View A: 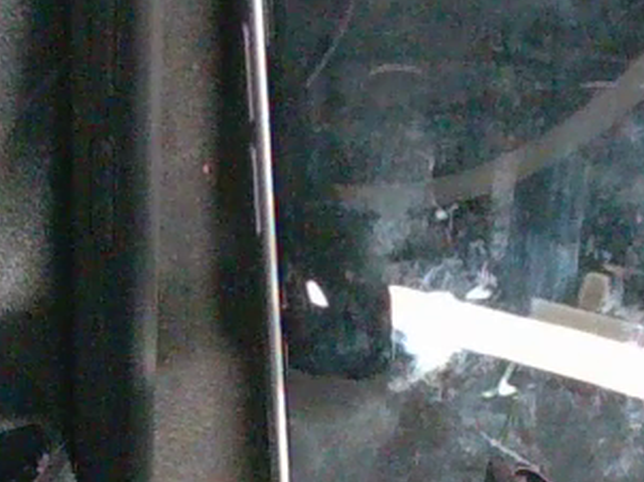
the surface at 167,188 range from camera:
96 millimetres
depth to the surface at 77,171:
85 millimetres
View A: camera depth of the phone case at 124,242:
86 millimetres
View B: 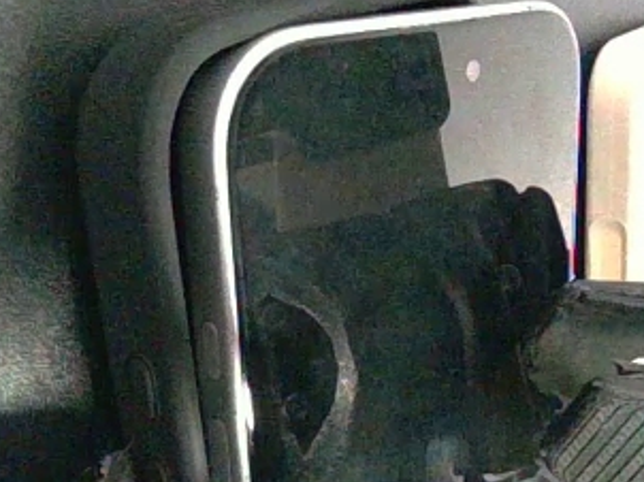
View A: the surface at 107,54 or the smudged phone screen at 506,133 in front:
the surface at 107,54
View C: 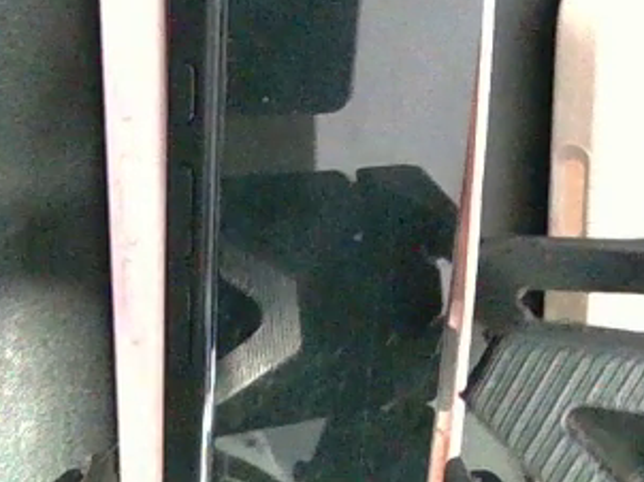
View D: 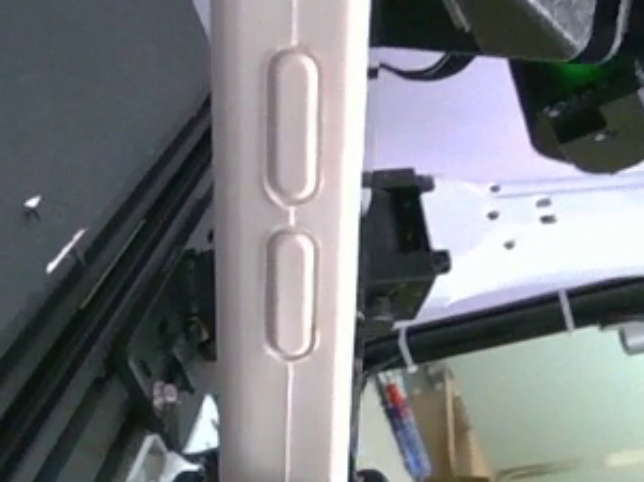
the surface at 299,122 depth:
62 millimetres
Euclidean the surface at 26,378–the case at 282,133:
320 millimetres
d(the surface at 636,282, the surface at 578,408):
2718 millimetres
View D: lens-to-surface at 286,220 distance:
64 millimetres
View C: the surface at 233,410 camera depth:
117 millimetres
